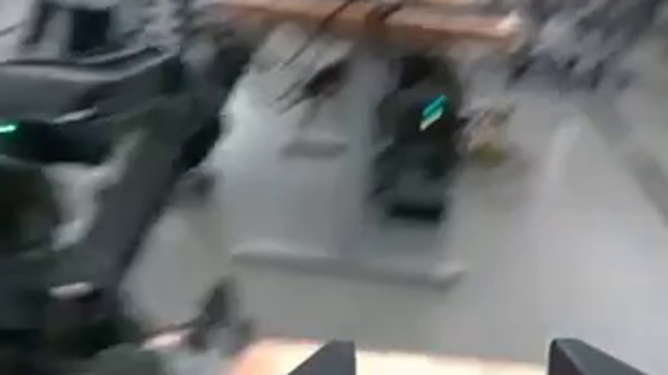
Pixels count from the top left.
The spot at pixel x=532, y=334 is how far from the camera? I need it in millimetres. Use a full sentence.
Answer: The spot at pixel x=532, y=334 sits 1973 mm from the camera.
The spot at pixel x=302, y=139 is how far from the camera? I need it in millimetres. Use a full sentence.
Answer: The spot at pixel x=302, y=139 sits 3266 mm from the camera.
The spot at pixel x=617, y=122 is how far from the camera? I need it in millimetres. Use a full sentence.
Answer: The spot at pixel x=617, y=122 sits 3822 mm from the camera.
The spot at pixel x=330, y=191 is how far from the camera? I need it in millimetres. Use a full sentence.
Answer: The spot at pixel x=330, y=191 sits 2781 mm from the camera.
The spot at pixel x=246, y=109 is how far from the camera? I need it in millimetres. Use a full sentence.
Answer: The spot at pixel x=246, y=109 sits 3443 mm from the camera.
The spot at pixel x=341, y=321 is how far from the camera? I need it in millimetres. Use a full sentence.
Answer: The spot at pixel x=341, y=321 sits 1996 mm from the camera.
